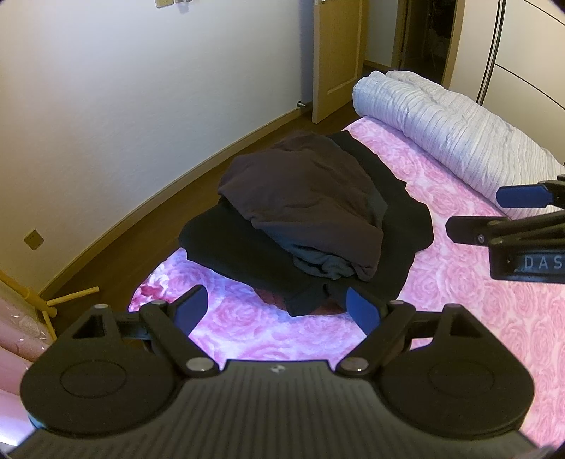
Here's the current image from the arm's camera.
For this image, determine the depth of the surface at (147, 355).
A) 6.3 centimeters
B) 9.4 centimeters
A)
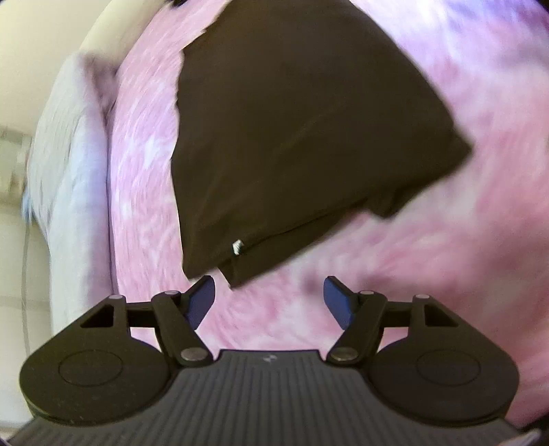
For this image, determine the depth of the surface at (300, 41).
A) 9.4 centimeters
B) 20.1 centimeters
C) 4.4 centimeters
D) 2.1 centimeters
B)
